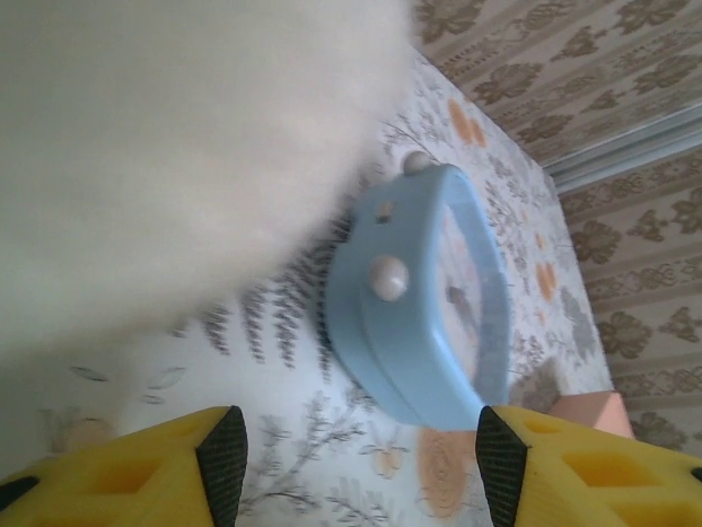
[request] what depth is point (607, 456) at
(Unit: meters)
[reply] Somewhere near 0.068 meters.
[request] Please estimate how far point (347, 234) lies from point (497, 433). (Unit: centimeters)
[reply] It comes to 11.7 centimeters.
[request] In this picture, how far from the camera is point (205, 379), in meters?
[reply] 0.119 meters or so.
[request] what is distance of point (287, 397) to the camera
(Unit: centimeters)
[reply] About 13.9 centimeters.
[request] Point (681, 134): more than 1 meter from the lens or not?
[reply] No
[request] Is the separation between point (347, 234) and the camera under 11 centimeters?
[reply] No
